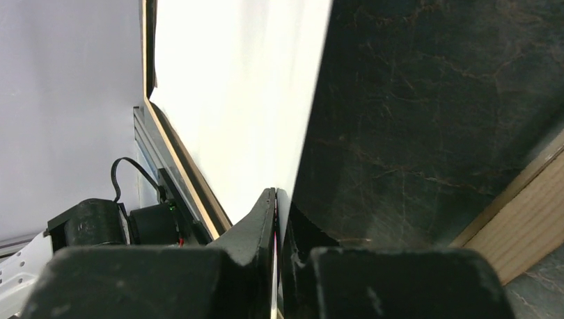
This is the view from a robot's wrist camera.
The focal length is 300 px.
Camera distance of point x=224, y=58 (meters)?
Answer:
Maybe 0.253 meters.
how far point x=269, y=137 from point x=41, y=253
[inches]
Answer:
12.7 inches
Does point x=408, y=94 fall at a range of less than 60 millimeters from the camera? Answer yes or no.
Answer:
No
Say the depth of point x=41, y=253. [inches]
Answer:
Maybe 13.5 inches.
